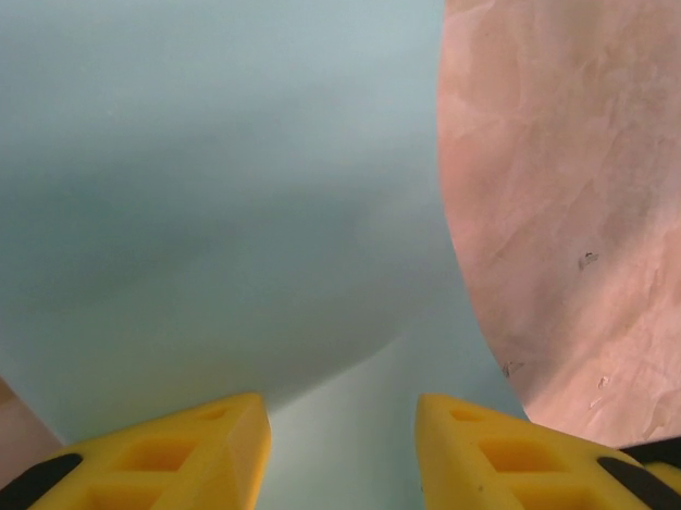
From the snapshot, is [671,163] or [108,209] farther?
[671,163]

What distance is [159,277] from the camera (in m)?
0.074

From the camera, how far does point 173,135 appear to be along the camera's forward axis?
72mm

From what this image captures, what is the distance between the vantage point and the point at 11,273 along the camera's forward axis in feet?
0.205

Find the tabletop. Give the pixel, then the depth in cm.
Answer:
(580,210), 15.5 cm

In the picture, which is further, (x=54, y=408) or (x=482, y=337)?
(x=482, y=337)

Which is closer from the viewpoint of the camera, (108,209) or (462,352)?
(108,209)

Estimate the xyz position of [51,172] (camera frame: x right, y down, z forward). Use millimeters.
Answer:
(-43, -12, 63)

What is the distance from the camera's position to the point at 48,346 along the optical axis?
6.7 centimetres

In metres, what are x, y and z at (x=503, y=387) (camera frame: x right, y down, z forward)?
(0.057, 0.046, 0.149)

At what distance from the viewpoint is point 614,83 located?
5.91 inches

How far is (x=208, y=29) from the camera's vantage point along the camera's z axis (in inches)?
2.81

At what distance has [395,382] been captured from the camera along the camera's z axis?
0.380 feet

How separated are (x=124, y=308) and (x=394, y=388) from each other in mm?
73

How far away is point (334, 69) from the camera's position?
8.7 cm

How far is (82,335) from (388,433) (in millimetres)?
84

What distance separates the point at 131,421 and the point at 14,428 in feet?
0.056
